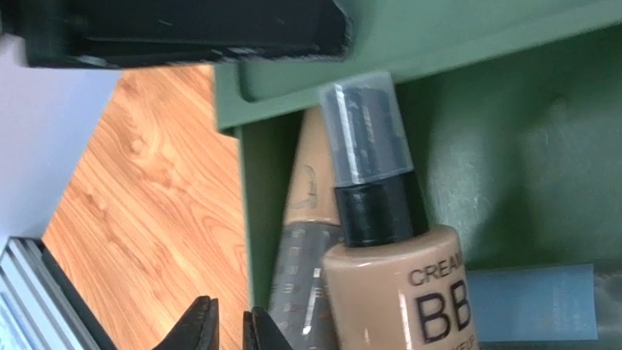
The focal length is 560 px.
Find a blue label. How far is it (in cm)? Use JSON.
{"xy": [589, 328], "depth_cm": 14.7}
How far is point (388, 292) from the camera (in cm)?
14.0
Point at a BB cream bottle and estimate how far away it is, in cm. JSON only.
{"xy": [403, 316], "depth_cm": 14.0}
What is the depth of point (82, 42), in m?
0.129
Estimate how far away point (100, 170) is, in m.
0.564
